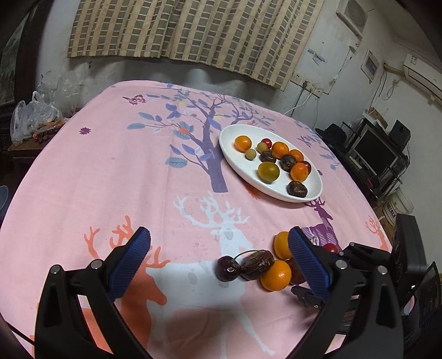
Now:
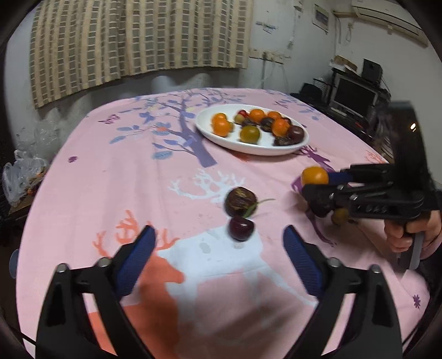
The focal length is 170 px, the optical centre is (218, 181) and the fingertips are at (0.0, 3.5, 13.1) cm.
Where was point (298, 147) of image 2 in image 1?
[310, 200]
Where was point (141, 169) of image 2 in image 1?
[150, 171]
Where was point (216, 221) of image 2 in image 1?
[210, 255]
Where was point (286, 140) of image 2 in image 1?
[301, 188]
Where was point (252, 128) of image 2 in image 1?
[272, 165]
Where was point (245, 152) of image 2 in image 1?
[258, 189]
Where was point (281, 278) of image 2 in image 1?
[251, 323]
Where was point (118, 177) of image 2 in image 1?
[125, 172]
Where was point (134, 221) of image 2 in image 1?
[130, 230]
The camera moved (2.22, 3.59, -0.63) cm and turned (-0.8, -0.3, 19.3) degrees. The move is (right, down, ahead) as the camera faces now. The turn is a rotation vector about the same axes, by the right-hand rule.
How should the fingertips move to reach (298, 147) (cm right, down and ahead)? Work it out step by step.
In image 1: (310, 200)
Lens distortion: too large to triangulate
Depth by eye ≈ 27.7 cm
Right of the camera ≈ 14.3 cm
Down from the camera ≈ -6.2 cm
Offset = (right, down, depth) - fingertips = (14.3, -6.2, 27.7) - (0.0, 3.5, 13.1) = (14.3, -9.7, 14.6) cm
Is that point where the fingertips would close? no
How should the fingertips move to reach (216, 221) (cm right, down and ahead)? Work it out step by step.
In image 1: (210, 255)
Lens distortion: too large to triangulate
Depth by eye ≈ 19.6 cm
Right of the camera = (x - centre x) · depth / focal length = (216 - 218) · 19.6 / 170 = -0.2 cm
Down from the camera = (y - centre y) · depth / focal length = (221 - 181) · 19.6 / 170 = 4.6 cm
Offset = (right, down, depth) - fingertips = (-0.2, 4.6, 19.6) - (0.0, 3.5, 13.1) = (-0.2, 1.1, 6.5) cm
Is that point where the fingertips would close? no
